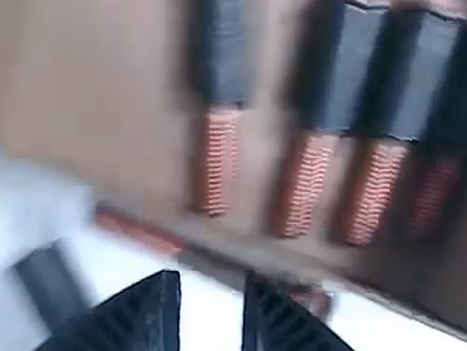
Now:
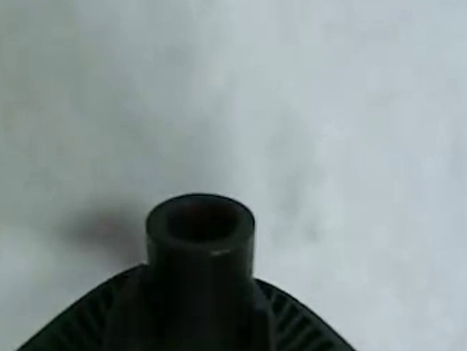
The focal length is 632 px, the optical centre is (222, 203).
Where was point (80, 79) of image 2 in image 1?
out of view
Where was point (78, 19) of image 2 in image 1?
out of view
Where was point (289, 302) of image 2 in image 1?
on the gripper
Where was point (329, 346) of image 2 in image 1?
on the gripper
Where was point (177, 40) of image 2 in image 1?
out of view
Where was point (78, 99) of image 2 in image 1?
out of view
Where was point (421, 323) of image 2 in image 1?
out of view
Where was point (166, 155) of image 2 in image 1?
out of view
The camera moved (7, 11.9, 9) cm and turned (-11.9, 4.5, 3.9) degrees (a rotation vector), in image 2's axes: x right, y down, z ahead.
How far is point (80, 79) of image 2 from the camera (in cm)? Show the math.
In image 1: out of view, so can't triangulate
Depth ≈ 12.8 cm
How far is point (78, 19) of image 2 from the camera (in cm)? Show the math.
In image 1: out of view, so can't triangulate
Depth ≈ 12.5 cm
